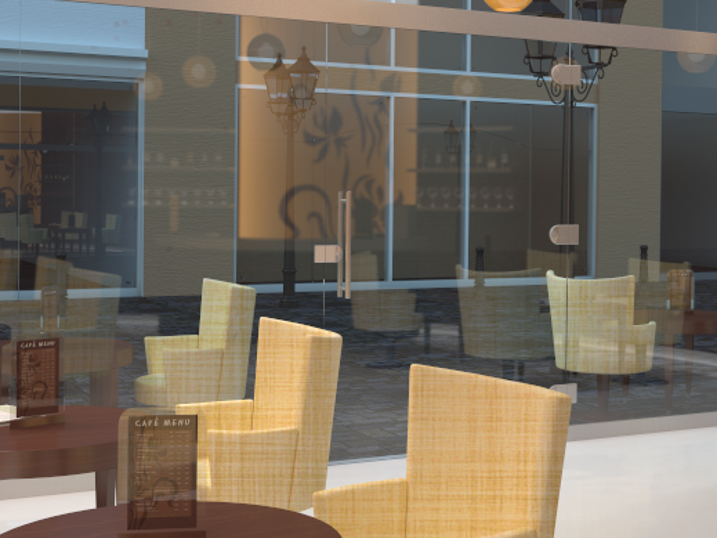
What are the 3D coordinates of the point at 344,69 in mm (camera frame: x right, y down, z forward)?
(-77, -1127, 6920)

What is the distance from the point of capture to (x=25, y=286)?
630 centimetres

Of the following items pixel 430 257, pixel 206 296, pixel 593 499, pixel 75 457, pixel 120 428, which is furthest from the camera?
pixel 430 257

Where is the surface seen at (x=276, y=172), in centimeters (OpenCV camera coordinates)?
(-45, -53, 679)

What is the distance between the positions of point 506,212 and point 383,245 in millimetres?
847

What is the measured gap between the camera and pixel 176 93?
654cm

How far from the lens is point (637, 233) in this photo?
781 cm

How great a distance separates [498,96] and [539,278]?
45.5 inches

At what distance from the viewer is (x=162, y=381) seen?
21.7 ft

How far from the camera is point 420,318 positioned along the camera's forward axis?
7208mm

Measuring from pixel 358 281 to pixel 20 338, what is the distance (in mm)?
2770

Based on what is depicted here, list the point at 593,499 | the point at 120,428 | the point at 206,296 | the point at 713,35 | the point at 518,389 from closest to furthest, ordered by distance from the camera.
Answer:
1. the point at 120,428
2. the point at 518,389
3. the point at 593,499
4. the point at 206,296
5. the point at 713,35

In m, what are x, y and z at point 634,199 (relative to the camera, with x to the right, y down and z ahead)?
(1.78, -0.44, 7.79)

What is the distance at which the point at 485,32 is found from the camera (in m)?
7.26

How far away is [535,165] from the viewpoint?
747 cm

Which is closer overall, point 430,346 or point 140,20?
point 140,20

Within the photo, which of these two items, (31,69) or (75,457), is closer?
(75,457)

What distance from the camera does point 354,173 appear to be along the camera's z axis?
6.98 metres

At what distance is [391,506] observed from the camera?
3712 mm

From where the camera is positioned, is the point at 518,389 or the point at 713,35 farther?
the point at 713,35

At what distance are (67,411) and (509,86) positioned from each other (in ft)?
11.8

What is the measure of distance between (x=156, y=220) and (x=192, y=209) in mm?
201

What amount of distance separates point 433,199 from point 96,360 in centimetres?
212
